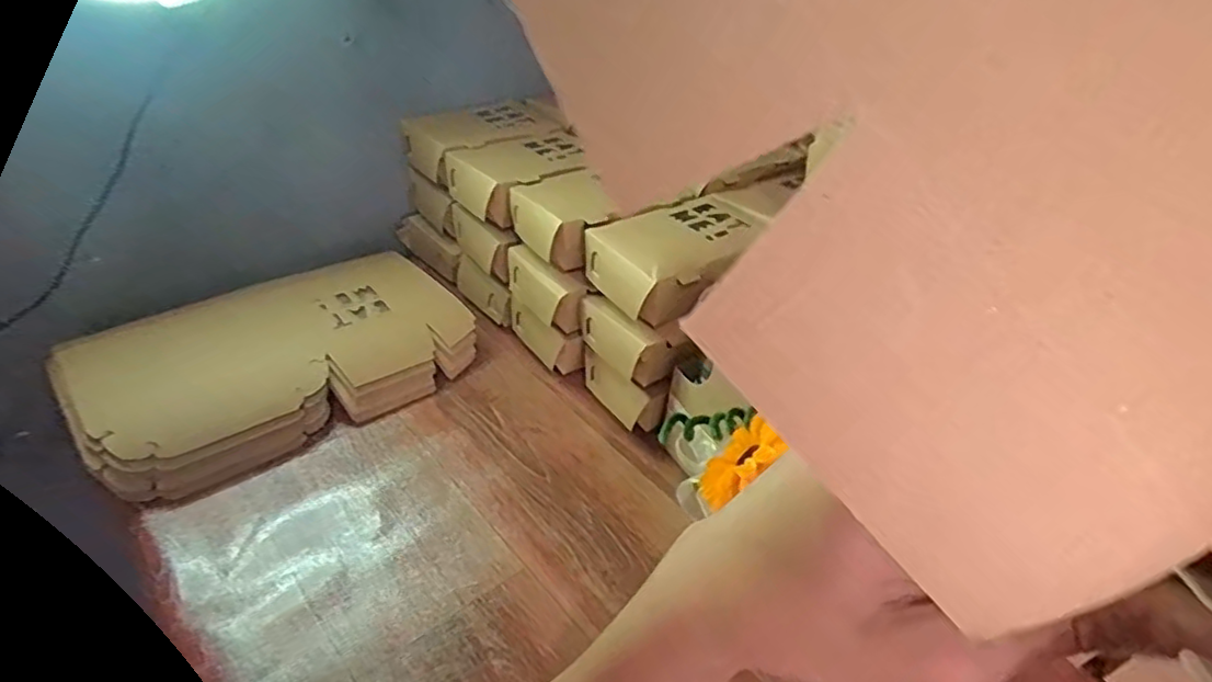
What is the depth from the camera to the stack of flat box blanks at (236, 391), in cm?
60.0
